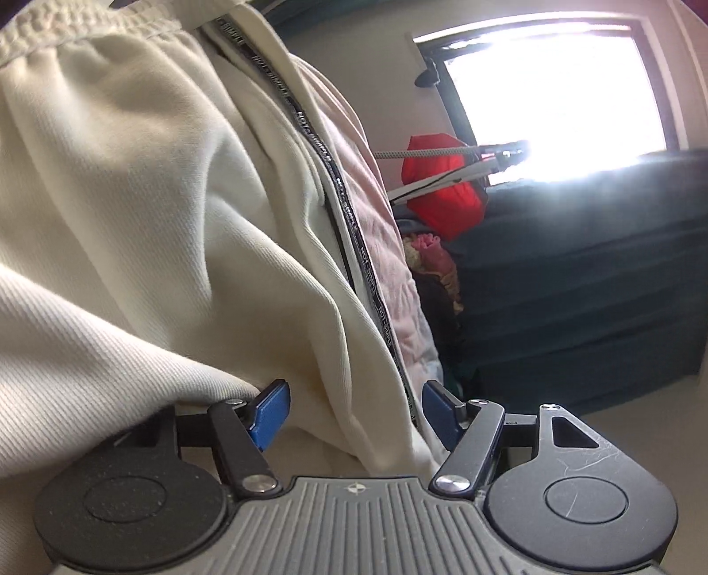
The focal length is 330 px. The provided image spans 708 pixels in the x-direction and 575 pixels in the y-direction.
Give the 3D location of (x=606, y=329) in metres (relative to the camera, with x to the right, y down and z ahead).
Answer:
(1.489, 0.128, 1.579)

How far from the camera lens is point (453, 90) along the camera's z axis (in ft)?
4.313

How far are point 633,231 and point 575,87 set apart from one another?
33.04 inches

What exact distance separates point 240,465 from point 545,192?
1661 mm

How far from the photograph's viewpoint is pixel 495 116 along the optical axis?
1391 millimetres

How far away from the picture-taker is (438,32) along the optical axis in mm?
1145

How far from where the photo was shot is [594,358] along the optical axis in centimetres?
169.0

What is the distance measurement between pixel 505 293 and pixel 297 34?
1.741m

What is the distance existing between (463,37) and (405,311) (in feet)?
5.186

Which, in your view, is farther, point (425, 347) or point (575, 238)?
point (575, 238)

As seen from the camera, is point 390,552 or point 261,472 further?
point 261,472

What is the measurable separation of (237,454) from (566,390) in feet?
7.640

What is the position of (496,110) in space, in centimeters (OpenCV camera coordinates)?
(70.5, -101.8, 137.1)

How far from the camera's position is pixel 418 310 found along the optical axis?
1.951ft

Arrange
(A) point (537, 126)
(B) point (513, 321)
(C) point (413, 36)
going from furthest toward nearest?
(B) point (513, 321), (A) point (537, 126), (C) point (413, 36)

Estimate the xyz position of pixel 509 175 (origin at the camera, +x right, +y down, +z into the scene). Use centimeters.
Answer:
(74.2, -65.6, 141.9)

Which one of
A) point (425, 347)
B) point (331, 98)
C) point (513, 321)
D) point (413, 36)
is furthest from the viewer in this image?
point (513, 321)

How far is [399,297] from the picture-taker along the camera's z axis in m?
0.500

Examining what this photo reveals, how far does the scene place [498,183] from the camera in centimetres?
140.8

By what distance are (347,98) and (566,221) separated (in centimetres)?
122.9

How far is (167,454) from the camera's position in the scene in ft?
0.204

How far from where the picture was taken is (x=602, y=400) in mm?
1819

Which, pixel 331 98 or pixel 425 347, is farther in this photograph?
pixel 425 347
